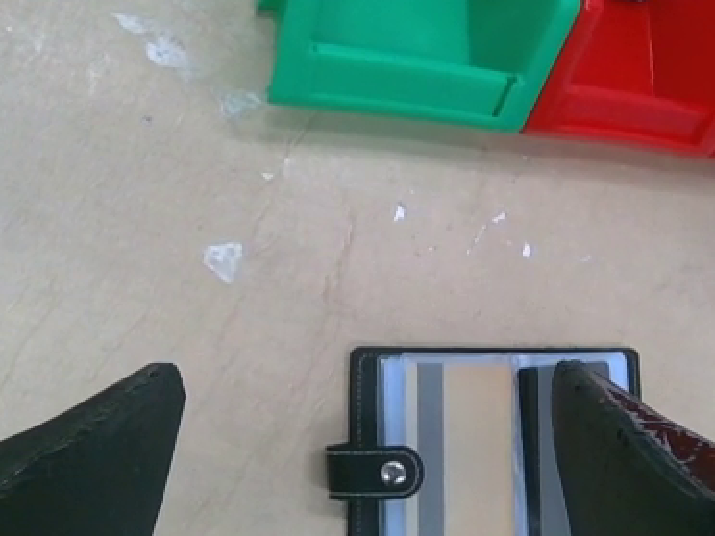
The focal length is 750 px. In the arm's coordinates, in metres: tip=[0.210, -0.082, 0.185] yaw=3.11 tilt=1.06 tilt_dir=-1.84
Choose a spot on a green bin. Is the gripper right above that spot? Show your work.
Green bin: at (385, 27)
Where the gripper would land: (210, 386)
Error right in the image ≈ 0.073 m
Error up in the image ≈ 0.169 m
Image right, in the arm's axes = (cos(yaw), sin(yaw)) = (cos(3.11), sin(3.11)) = (-1.000, 0.032)
Image up, in the arm's axes = (-sin(yaw), cos(yaw)) = (-0.032, -1.000)
Move = error right × image right + error up × image up = 0.073 × (-1.000, 0.032) + 0.169 × (-0.032, -1.000) = (-0.078, -0.167) m
New position = tip + move = (0.210, -0.082) + (-0.078, -0.167) = (0.132, -0.249) m
Distance to move = √((-0.078)² + (-0.167)²) = 0.184 m
Lined up (within 0.02 m)? 0.184 ≥ 0.02, so no
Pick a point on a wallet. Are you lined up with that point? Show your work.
Wallet: at (444, 473)
Where the gripper would land: (210, 386)
Error right in the image ≈ 0.102 m
Error up in the image ≈ -0.038 m
Image right, in the arm's axes = (cos(yaw), sin(yaw)) = (cos(3.11), sin(3.11)) = (-1.000, 0.032)
Image up, in the arm's axes = (-sin(yaw), cos(yaw)) = (-0.032, -1.000)
Move = error right × image right + error up × image up = 0.102 × (-1.000, 0.032) + (-0.038) × (-0.032, -1.000) = (-0.101, 0.041) m
New position = tip + move = (0.210, -0.082) + (-0.101, 0.041) = (0.109, -0.041) m
Distance to move = √((-0.101)² + 0.041²) = 0.109 m
Lined up (within 0.02 m)? 0.109 ≥ 0.02, so no
